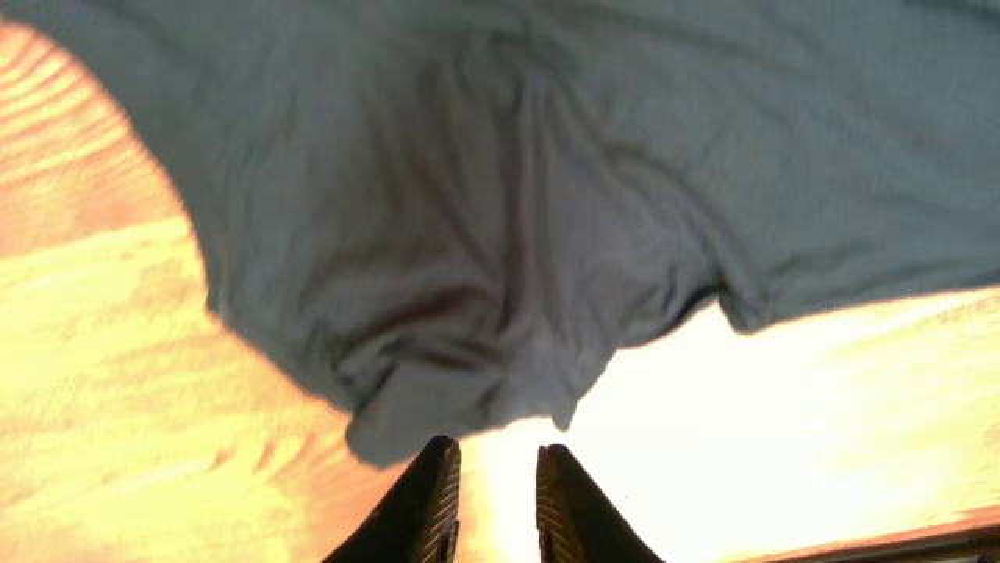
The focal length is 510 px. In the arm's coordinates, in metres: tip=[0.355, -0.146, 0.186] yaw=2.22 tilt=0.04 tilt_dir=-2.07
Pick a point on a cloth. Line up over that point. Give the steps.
Cloth: pixel (485, 177)
Spot straight below the gripper: (507, 201)
Offset right in the image ≈ -0.012 m
Offset up in the image ≈ 0.012 m
Image right, in the arm's axes = (cos(yaw), sin(yaw)) = (cos(2.22), sin(2.22)) = (-0.605, 0.797)
Image up, in the arm's axes = (-sin(yaw), cos(yaw)) = (-0.797, -0.605)
Move = offset right × image right + offset up × image up = -0.012 × (-0.605, 0.797) + 0.012 × (-0.797, -0.605) = (-0.002, -0.017) m
Target = tip + move = (0.355, -0.146) + (-0.002, -0.017) = (0.353, -0.163) m
Distance to move = √((-0.002)² + (-0.017)²) = 0.017 m
Lined up to begin with (within 0.02 m)? 0.017 < 0.02, so yes
